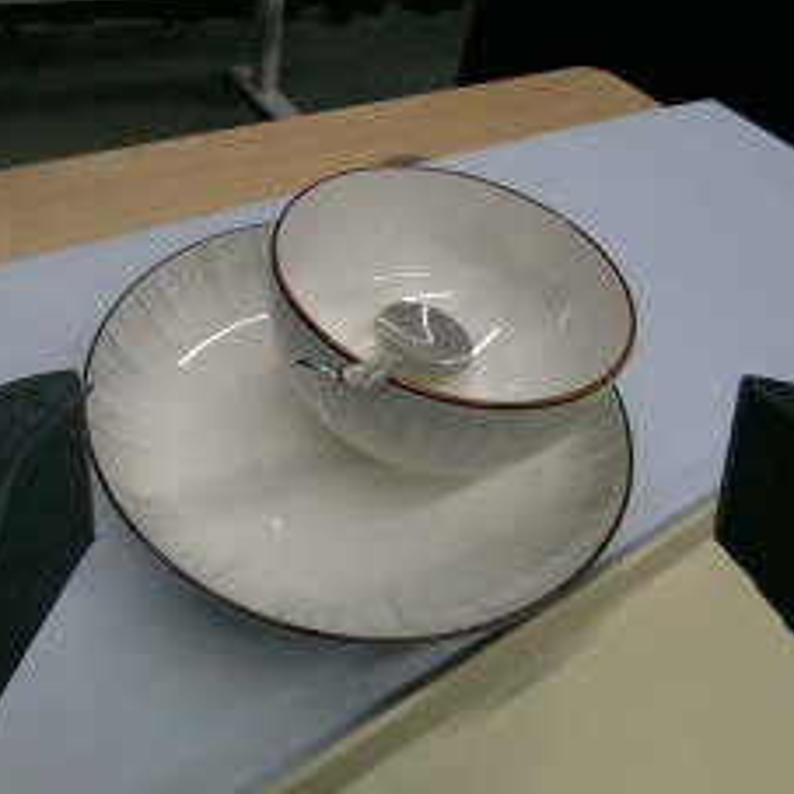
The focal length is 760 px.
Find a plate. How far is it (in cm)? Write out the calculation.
Location: (362, 550)
Edge pixels: (96, 344), (581, 572)
Size in the image = sqrt((581 - 96)**2 + (572 - 344)**2) = 536 px
True size ~ 16.6 cm
Depth = focal length * true size / size in the image = 760 * 16.6 / 536 = 23.5 cm
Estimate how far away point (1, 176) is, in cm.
38.7
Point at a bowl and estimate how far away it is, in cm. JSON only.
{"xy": [417, 236], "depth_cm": 27.5}
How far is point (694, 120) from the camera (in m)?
0.498
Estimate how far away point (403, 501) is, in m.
0.252
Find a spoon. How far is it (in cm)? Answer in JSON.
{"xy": [421, 337], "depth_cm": 26.7}
